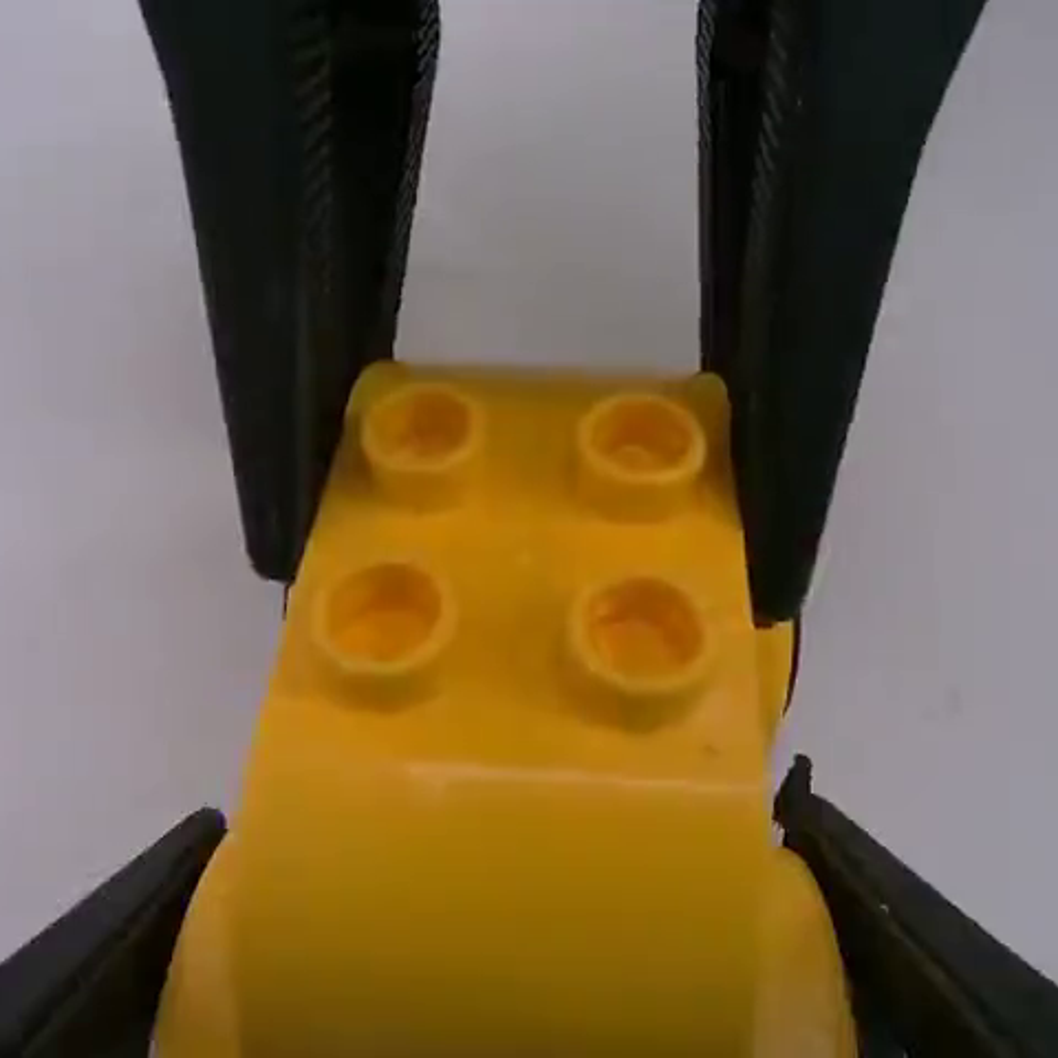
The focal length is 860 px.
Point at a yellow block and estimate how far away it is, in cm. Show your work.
Position in the image: (497, 847)
Opposite edges: (263, 710), (768, 710)
Span in pixels = 768 - 263 = 505 px
Real span ~ 3.3 cm
Distance = focal length * real span / span in pixels = 860 * 3.3 / 505 = 5.6 cm
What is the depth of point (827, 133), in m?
0.053
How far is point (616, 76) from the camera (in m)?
0.227
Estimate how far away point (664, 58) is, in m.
0.231
